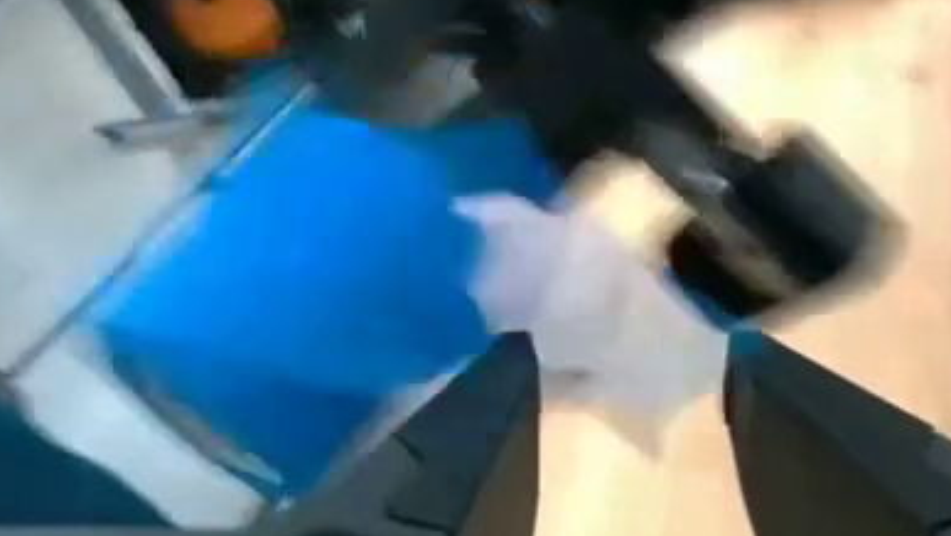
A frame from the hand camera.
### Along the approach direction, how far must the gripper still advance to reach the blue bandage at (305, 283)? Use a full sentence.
Looking down the gripper's axis, the fingertips are behind the blue bandage at (305, 283) by 3.7 centimetres.

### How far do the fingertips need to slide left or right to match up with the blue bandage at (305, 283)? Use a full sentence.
Centering the tool tip on the blue bandage at (305, 283) calls for a sideways translation of 5.7 centimetres left.

